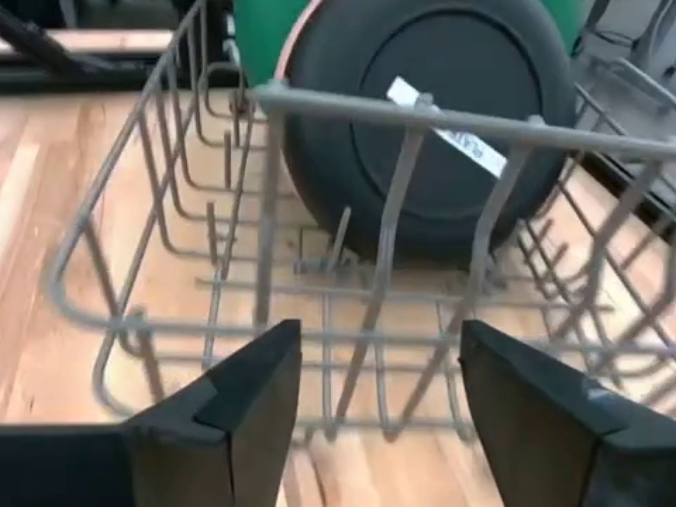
Who's farther from the camera here, pixel (535, 62) or pixel (224, 241)?
A) pixel (224, 241)
B) pixel (535, 62)

A

Which of pixel (303, 273) or pixel (616, 20) is the shorter distance from the camera?
A) pixel (616, 20)
B) pixel (303, 273)

B

Pixel (192, 231) — depth?
A) 1638 millimetres
B) 3529 millimetres
C) 353 millimetres
D) 760 millimetres

C

How far is pixel (531, 180) away from pixel (616, 20)?
A) 1998 millimetres
B) 1097 millimetres
C) 3639 millimetres
D) 6627 millimetres

C

Distance of pixel (531, 180) from the lens?
A) 40 millimetres
B) 279 millimetres
C) 146 millimetres
D) 77 millimetres

B

